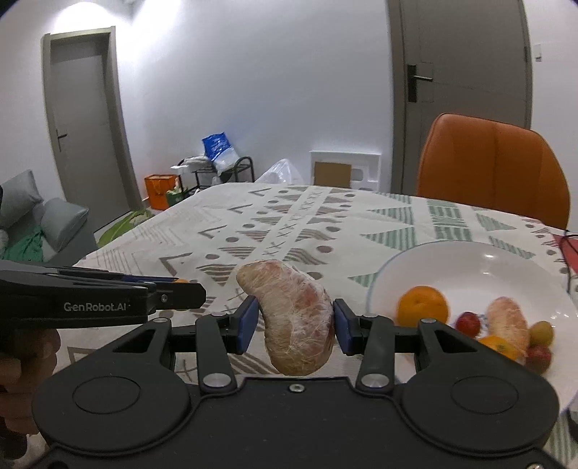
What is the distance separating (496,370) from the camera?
0.050 m

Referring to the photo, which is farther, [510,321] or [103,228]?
[103,228]

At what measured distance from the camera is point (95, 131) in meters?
1.900

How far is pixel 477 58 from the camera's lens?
39.50 inches

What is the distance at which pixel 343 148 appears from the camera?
163.1 centimetres

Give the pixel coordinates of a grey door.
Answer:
(466, 72)

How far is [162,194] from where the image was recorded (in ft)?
7.458

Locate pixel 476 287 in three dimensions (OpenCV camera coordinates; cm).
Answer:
(17.7, 4.8, 22.1)

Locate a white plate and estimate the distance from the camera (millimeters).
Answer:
(488, 263), 223 millimeters

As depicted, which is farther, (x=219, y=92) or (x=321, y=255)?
(x=219, y=92)

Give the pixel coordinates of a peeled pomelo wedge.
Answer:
(296, 318)

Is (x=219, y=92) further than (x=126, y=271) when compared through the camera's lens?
Yes

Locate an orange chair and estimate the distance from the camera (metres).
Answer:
(491, 170), 0.558 metres

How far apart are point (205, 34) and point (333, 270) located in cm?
214.7

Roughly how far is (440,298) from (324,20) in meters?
1.740

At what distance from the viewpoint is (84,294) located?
0.080m

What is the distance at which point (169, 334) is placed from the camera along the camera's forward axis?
7.9cm

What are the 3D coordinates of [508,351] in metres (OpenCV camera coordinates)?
(0.144, 0.077, 0.128)

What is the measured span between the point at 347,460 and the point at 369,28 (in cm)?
175.6

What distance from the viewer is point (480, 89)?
3.571 feet

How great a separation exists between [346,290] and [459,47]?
161.7 cm
